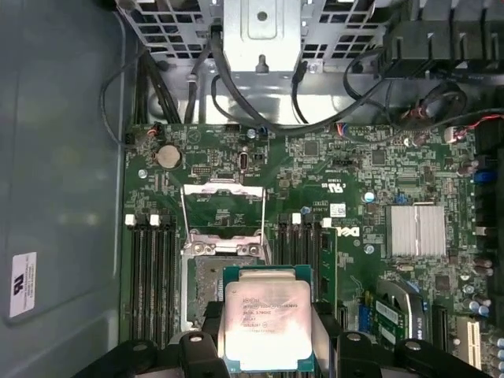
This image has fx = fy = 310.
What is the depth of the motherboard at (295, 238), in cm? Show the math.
Actual size ≈ 29.4 cm
Edge pixels: (125, 225), (476, 252)
Size in pixels = √((476 - 125)² + (252 - 225)²) = 352 px
Depth = focal length × actual size / size in pixels = 310 × 29.4 / 352 = 25.9 cm
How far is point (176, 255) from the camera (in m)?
0.265
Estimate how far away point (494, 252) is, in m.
0.250
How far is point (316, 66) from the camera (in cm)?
28.7
